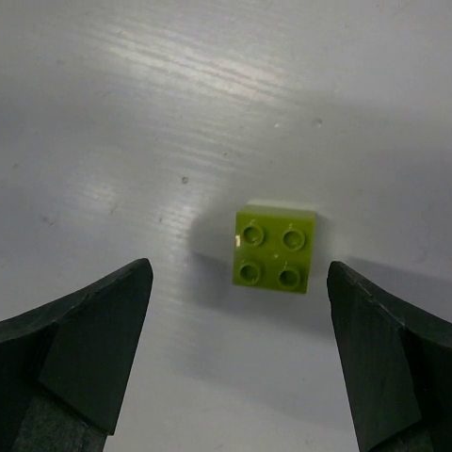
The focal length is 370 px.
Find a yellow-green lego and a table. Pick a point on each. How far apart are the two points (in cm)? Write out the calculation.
Yellow-green lego: at (274, 250), depth: about 15.0 cm
Table: at (85, 113), depth: about 16.6 cm
Gap across the image: about 10.4 cm
Depth gap = 16.6 - 15.0 = 1.6 cm
Total distance = sqrt(gap across the image^2 + depth gap^2) = sqrt(10.4^2 + 1.6^2) = 10.5 cm
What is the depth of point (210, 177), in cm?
16.3
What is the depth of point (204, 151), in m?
0.161
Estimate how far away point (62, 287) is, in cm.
18.8
